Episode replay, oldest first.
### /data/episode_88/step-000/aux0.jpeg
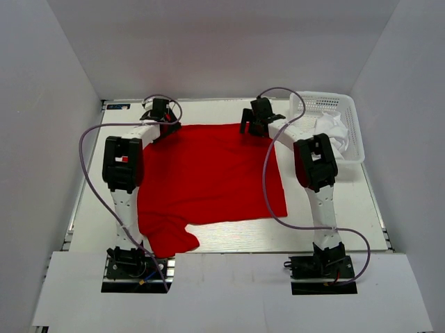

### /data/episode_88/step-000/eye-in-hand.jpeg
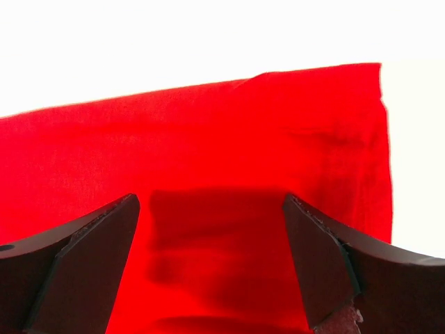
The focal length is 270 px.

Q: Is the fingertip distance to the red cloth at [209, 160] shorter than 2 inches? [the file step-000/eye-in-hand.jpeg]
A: yes
